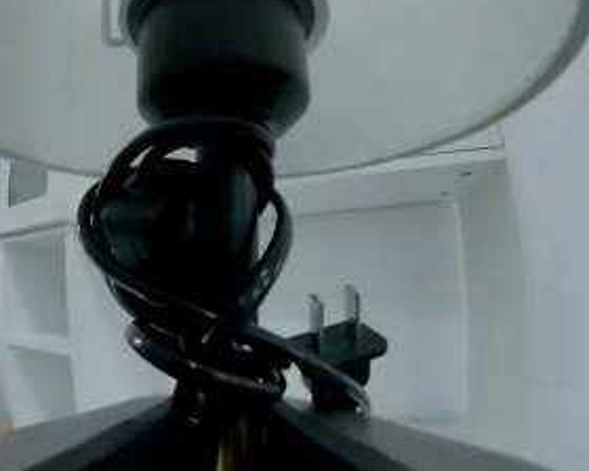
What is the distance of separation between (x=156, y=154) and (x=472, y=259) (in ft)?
1.916

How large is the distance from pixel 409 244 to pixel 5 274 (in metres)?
0.914

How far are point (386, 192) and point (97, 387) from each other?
2.163 ft

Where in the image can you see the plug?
(335,331)

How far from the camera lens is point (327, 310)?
64.3 centimetres

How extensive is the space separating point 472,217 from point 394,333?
0.255 meters

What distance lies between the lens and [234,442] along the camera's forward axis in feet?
0.258

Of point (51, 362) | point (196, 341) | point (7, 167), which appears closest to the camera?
point (196, 341)

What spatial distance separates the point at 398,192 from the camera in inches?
20.45

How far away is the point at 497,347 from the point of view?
0.433 metres

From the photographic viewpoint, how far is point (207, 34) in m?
0.076

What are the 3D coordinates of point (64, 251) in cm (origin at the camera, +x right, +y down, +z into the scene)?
(-64.1, 4.5, 74.1)

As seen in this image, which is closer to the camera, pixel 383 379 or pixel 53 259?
pixel 383 379

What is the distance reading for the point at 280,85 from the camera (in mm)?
85

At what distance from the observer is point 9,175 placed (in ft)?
1.864

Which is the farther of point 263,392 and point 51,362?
point 51,362

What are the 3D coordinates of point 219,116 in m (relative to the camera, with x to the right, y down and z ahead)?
(-0.019, -0.032, 0.080)

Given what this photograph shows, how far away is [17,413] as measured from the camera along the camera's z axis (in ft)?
1.755

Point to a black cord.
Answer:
[181,253]
